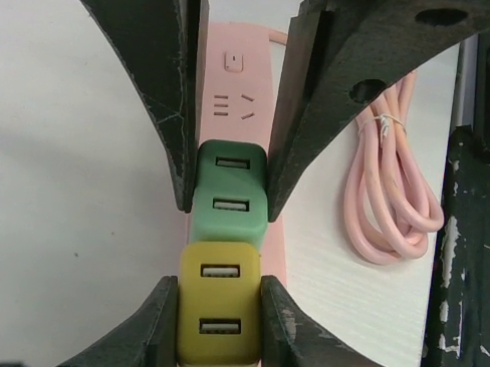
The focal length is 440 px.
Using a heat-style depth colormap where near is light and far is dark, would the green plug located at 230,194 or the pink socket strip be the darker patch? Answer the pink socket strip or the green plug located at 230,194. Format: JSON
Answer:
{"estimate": "the pink socket strip"}
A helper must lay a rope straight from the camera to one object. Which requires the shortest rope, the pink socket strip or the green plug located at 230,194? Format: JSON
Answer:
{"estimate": "the green plug"}
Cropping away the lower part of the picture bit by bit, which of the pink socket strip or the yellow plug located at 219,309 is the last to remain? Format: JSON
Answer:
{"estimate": "the pink socket strip"}
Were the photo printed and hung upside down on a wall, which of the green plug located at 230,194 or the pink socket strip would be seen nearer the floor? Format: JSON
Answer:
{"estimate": "the pink socket strip"}
